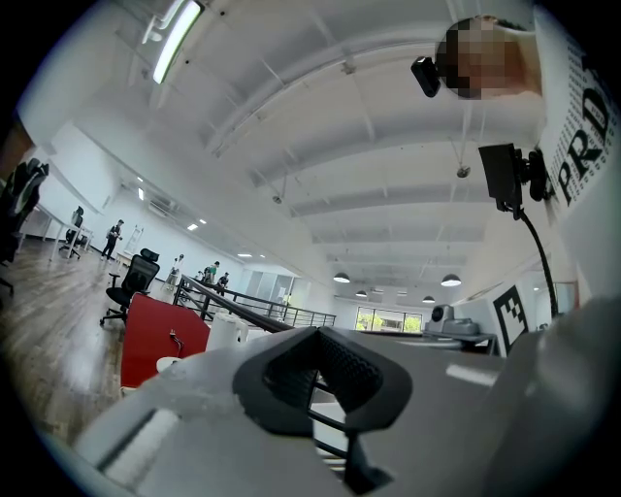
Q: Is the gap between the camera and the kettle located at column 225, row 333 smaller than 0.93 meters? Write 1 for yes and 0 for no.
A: 1
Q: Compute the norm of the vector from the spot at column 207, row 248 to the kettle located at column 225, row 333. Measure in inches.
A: about 252.7 inches
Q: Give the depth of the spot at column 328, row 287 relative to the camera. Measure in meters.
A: about 6.448 meters
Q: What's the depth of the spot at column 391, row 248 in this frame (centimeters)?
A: about 437.5 centimeters
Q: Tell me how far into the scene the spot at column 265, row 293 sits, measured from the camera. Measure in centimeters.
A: about 539.0 centimeters
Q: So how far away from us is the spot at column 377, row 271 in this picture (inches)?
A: about 231.4 inches
